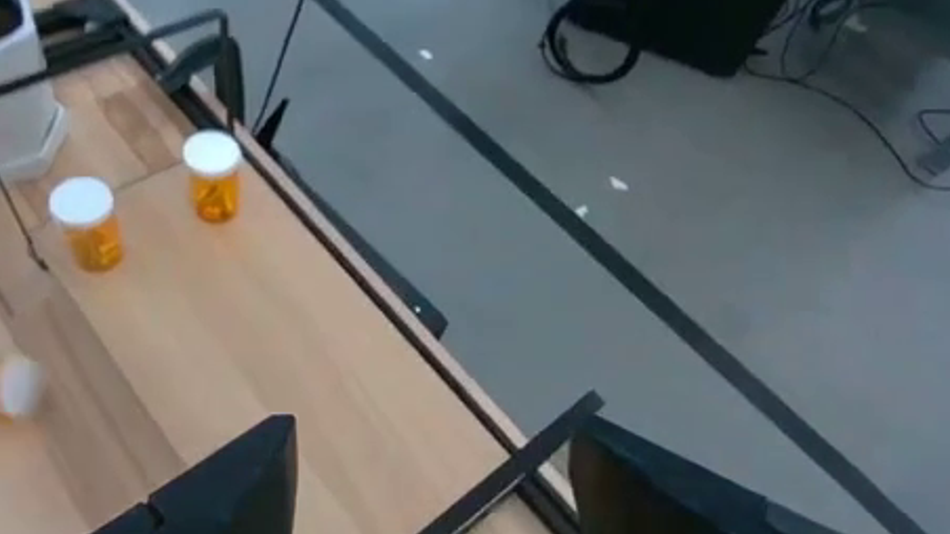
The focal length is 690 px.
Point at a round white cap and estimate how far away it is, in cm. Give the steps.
Position in the image: (19, 381)
Opposite edges: (18, 356), (18, 417)
Span in the image = 417 - 356 = 61 px
Actual span: about 4.7 cm
Depth = focal length * actual span / span in the image = 690 * 4.7 / 61 = 53.2 cm
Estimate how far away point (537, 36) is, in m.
2.273
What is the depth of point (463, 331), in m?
1.640
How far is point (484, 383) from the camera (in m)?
1.574
